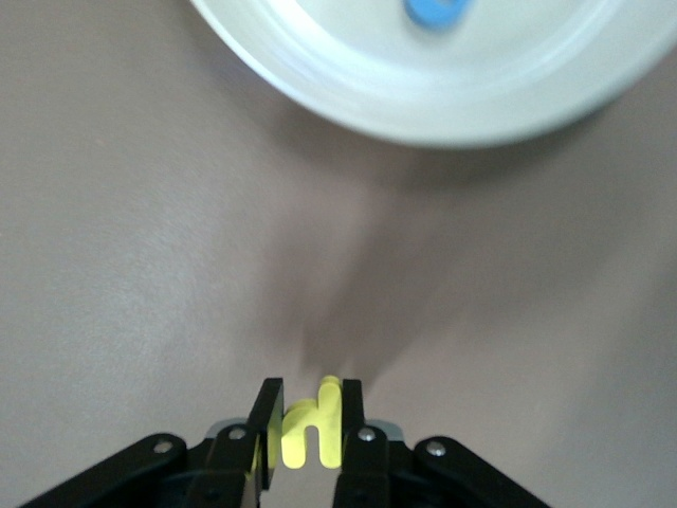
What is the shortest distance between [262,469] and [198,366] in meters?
0.072

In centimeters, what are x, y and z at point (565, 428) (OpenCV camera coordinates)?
(10.7, 8.2, 19.3)

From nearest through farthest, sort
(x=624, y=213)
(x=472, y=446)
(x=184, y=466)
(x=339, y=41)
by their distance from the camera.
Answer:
(x=184, y=466) < (x=339, y=41) < (x=624, y=213) < (x=472, y=446)

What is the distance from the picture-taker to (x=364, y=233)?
0.172 metres

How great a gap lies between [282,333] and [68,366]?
0.098m

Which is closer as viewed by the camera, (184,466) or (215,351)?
(184,466)

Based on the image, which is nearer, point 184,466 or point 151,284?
point 184,466

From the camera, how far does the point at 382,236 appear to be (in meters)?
0.172

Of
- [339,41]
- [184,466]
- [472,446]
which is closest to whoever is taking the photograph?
[184,466]

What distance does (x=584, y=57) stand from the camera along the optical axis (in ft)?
0.479

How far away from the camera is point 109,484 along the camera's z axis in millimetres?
97

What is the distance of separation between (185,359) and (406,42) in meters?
0.160

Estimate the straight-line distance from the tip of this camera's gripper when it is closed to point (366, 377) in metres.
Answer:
0.032

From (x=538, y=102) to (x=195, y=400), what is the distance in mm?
187

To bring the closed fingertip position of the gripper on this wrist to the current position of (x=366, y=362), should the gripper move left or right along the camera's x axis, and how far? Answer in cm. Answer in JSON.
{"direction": "right", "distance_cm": 2.2}

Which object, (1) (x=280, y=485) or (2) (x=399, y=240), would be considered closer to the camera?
(2) (x=399, y=240)

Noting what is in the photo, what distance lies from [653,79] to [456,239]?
0.099 meters

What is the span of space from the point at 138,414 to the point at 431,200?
16.3cm

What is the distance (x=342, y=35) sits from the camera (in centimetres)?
15.0

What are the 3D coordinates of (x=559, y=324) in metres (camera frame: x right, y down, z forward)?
(0.098, 0.031, 0.182)

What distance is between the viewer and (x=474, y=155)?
16.6 centimetres

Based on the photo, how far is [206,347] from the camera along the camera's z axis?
0.181m

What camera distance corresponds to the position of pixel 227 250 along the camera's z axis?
172 mm

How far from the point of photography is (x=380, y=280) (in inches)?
6.95

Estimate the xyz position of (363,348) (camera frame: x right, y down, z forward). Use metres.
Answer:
(0.010, 0.042, 0.183)

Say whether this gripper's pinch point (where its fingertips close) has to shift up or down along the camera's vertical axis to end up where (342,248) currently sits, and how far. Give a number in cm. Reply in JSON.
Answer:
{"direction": "up", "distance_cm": 6.3}

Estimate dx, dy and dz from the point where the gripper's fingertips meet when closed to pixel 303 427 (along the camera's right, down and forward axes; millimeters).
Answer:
(-3, 3, -14)
